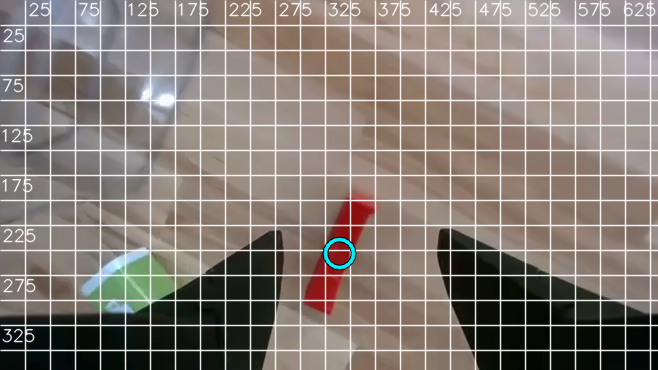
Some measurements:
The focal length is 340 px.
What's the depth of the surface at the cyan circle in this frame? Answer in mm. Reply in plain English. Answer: The scene depth at the surface at the cyan circle is 165 mm.
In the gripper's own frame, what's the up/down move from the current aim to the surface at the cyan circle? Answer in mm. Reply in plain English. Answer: The vertical component of the surface at the cyan circle's offset from the gripper axis, in the wrist image, is 34 mm down.
